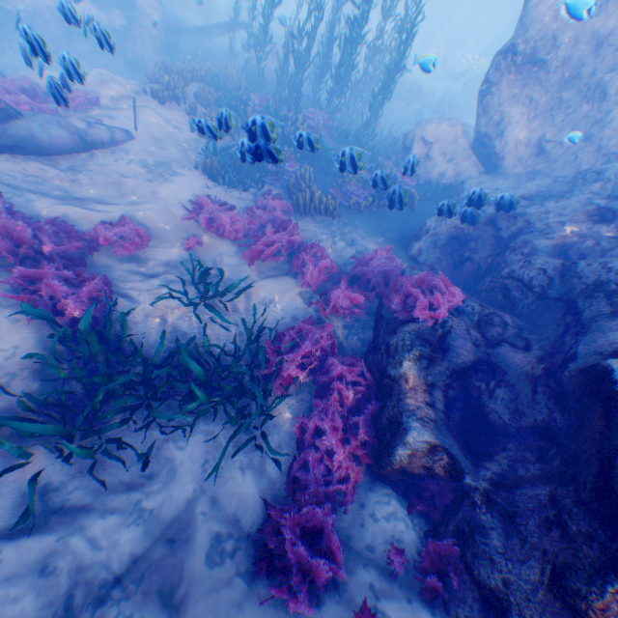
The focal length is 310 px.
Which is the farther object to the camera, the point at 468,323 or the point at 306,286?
the point at 306,286

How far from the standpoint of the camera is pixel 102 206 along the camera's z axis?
7.84 metres

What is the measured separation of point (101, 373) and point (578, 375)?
6.71m

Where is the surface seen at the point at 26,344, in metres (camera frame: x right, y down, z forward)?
(-4.52, 0.56, 4.94)

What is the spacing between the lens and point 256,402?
541 centimetres

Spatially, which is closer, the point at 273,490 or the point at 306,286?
the point at 273,490

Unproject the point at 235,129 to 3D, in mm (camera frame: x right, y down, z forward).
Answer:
(-2921, -7083, 12219)

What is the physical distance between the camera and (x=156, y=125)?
1140 cm

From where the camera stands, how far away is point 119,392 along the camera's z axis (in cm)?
457

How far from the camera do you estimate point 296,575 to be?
11.7ft

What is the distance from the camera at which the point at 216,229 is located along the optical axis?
8.25m

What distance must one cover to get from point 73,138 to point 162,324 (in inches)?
271

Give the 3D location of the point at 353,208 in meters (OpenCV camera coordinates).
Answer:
(1.53, -3.43, 10.50)

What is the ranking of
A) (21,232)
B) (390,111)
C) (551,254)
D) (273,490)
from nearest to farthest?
(273,490)
(21,232)
(551,254)
(390,111)

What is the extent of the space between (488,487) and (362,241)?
6644mm

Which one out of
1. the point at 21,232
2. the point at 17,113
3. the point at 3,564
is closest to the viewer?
the point at 3,564

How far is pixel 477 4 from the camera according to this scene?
60250 millimetres

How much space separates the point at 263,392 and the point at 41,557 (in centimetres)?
327

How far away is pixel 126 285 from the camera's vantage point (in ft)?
21.0

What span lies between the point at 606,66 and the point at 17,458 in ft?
58.5

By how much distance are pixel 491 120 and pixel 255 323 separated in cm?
1190

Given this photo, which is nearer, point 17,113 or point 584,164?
point 17,113

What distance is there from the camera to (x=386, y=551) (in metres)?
4.16
